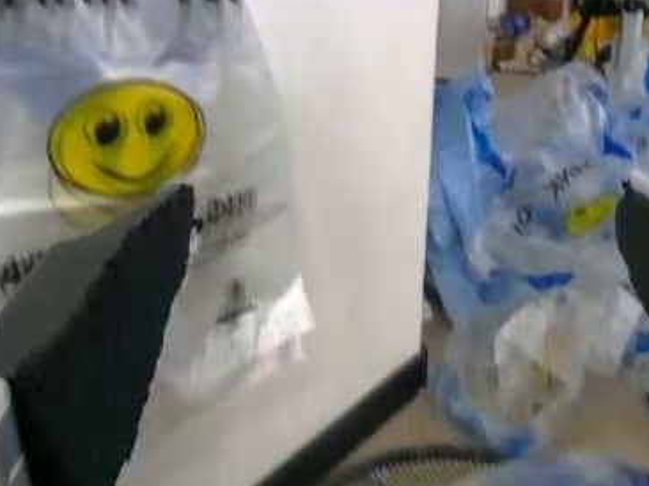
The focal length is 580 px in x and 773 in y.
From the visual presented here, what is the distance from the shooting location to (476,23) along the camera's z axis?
3059 millimetres

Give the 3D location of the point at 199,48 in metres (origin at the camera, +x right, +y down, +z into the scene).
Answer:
(-0.095, -0.112, 0.441)

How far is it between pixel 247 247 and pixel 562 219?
2.072ft

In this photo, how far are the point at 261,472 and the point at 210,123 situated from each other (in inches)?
13.24

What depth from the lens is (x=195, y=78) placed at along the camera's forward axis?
0.441m

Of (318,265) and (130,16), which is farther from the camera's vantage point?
(318,265)

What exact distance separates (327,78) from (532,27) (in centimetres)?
368.4

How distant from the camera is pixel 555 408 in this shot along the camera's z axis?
0.788m

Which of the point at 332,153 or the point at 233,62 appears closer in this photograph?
the point at 233,62

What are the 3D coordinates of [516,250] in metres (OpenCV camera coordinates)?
(0.316, 0.009, 0.930)

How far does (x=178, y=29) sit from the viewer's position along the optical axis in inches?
16.82

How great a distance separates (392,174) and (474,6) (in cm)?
251.4

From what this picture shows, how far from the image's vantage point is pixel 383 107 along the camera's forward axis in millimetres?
720

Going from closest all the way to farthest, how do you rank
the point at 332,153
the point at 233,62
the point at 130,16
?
the point at 130,16 → the point at 233,62 → the point at 332,153

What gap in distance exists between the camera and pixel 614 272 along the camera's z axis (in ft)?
2.815

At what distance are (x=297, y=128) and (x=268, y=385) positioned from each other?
214 mm

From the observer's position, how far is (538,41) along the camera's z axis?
3.744 metres

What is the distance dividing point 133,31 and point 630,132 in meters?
0.968

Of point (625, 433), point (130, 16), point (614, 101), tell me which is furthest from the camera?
point (614, 101)

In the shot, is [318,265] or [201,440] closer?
[201,440]

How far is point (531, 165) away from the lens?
1.082 m

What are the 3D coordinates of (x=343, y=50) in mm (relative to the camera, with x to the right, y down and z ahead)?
(22, -163, 644)

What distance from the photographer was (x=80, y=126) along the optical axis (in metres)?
0.386
